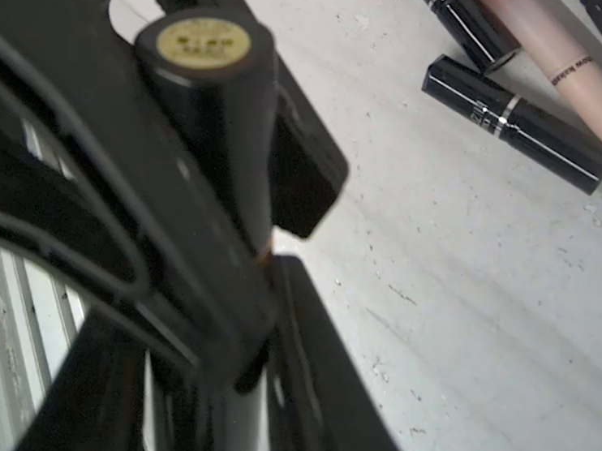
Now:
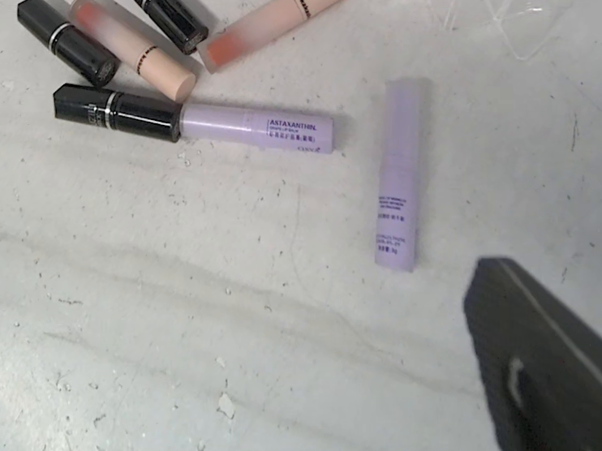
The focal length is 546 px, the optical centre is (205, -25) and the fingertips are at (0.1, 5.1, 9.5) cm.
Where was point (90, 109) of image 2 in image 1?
[478, 106]
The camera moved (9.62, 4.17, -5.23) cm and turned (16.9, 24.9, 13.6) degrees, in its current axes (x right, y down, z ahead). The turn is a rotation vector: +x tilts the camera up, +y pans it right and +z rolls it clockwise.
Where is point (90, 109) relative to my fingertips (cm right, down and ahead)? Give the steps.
Same point in image 1: (478, 106)
Lens distortion: small
Without the rotation = (478, 106) rotated by (-16.9, -24.9, -13.6) degrees = (275, 224)
Parallax in x = 275 - 90 = 185 px
Pixels from centre = 275 - 205 = 70 px
Depth = (focal length * move right - pixels from centre * move ahead) / parallax = (546 * 9.62 - 70 * (-5.23)) / 185 = (5252.52 - (-366.1)) / 185 = 5618.62 / 185 = 30.4 cm
Right of the camera: about -6.4 cm
Down from the camera: about 6.9 cm
Offset = (right, down, depth) - fingertips = (-6.4, 6.9, 30.4) - (0.1, 5.1, 9.5) = (-6.5, 1.8, 20.9) cm
Is that point where the fingertips would close? no
